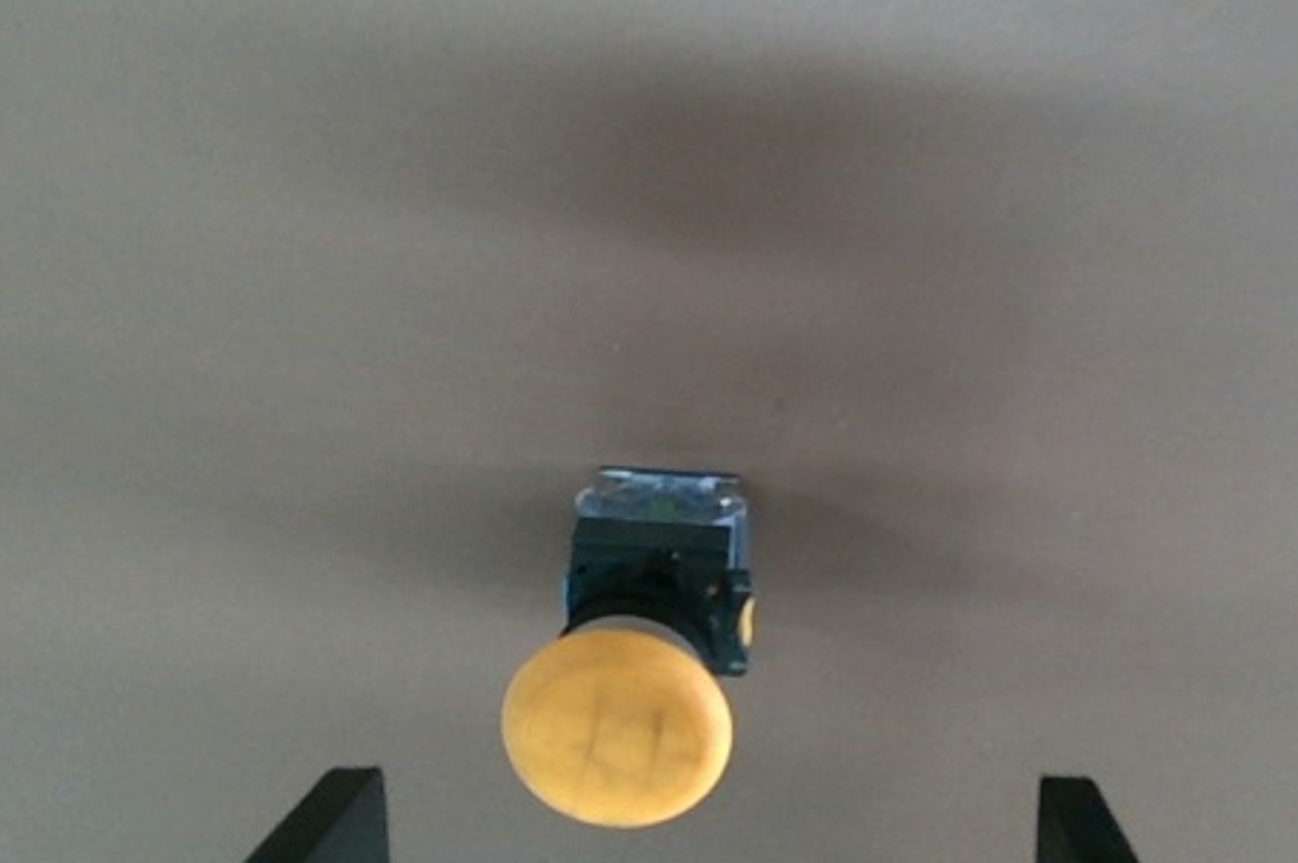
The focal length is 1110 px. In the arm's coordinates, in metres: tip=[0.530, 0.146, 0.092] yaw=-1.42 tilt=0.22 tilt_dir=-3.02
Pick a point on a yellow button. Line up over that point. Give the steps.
Yellow button: at (613, 712)
Spot straight below the gripper: (731, 703)
Offset right in the picture: about -0.019 m
Offset up in the picture: about 0.001 m
Picture right, in the arm's axes = (cos(yaw), sin(yaw)) = (cos(-1.42), sin(-1.42)) = (0.150, -0.989)
Picture up, in the arm's axes = (-sin(yaw), cos(yaw)) = (0.989, 0.150)
Move = offset right * picture right + offset up * picture up = -0.019 * (0.150, -0.989) + 0.001 * (0.989, 0.150) = (-0.002, 0.019) m
New position = tip + move = (0.530, 0.146) + (-0.002, 0.019) = (0.528, 0.165) m
Distance to move = sqrt((-0.002)^2 + 0.019^2) = 0.019 m
Lined up before the move (within 0.02 m)? 0.019 < 0.02, so yes
